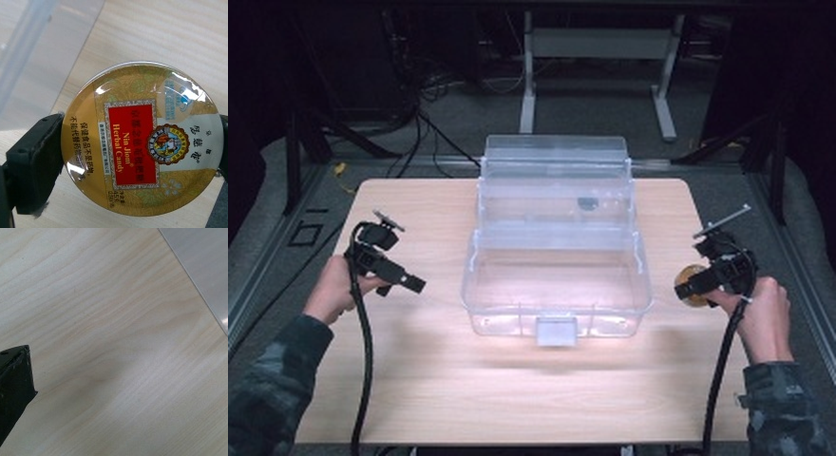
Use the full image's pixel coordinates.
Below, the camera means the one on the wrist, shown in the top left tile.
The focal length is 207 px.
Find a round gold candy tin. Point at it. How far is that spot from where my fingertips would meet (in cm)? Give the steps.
Where the fingertips would meet: at (136, 129), depth ~ 11.2 cm
Round gold candy tin: at (142, 138), depth ~ 7.6 cm
Forward = object depth - fingertip depth = 7.6 - 11.2 = -3.6 cm
Right of the fingertips ~ -0.1 cm
Down from the fingertips ~ 0.1 cm
Straight-line distance = sqrt(forward**2 + right**2 + down**2) = sqrt((-3.6)**2 + (-0.1)**2 + 0.1**2) = 3.6 cm
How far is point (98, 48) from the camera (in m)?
0.212
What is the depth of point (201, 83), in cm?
20.8
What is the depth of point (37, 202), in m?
0.066
